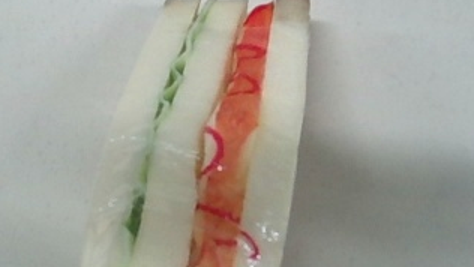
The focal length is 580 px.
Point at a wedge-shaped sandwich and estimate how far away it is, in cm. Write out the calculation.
Location: (198, 170)
Edge pixels: (93, 208), (282, 242)
Apparent size = √((282 - 93)² + (242 - 208)²) = 192 px
Actual size ≈ 4.4 cm
Distance from the camera = focal length × actual size / apparent size = 580 × 4.4 / 192 = 13.3 cm
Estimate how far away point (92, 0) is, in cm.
21.3
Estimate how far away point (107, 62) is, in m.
0.217
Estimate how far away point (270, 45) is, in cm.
15.6
